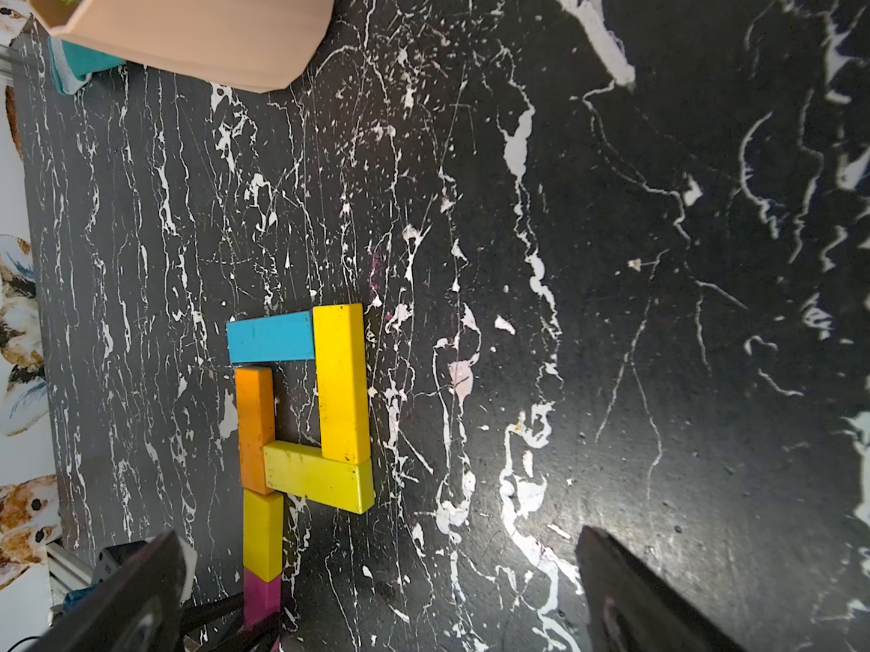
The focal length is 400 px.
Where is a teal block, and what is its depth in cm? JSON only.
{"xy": [275, 337], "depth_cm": 27.6}
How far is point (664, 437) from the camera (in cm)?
16.5
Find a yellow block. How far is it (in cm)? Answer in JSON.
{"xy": [331, 482], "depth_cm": 25.6}
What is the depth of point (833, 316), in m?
0.135
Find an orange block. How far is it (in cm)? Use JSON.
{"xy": [255, 377], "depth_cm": 29.4}
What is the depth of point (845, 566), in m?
0.138
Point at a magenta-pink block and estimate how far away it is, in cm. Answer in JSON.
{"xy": [263, 595], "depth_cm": 30.7}
